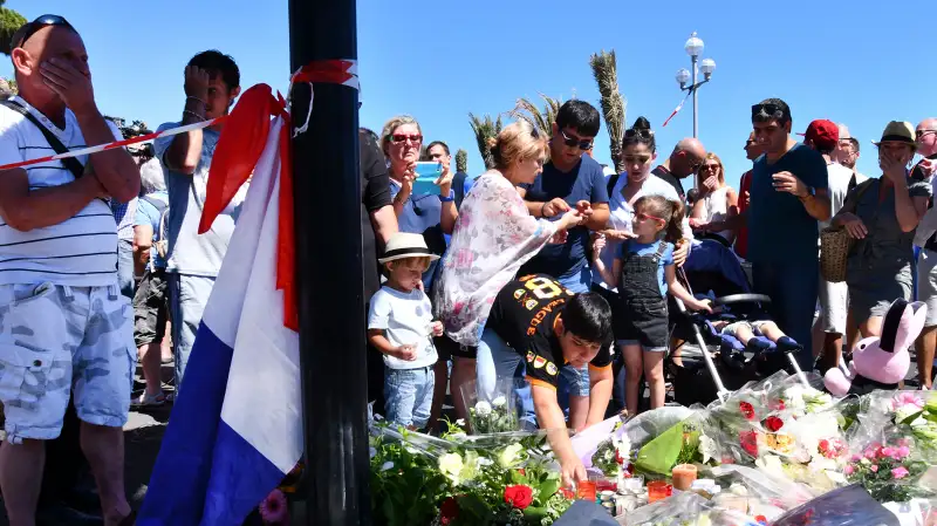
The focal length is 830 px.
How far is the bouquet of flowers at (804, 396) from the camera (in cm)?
354.3
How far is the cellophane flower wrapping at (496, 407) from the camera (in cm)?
304.1
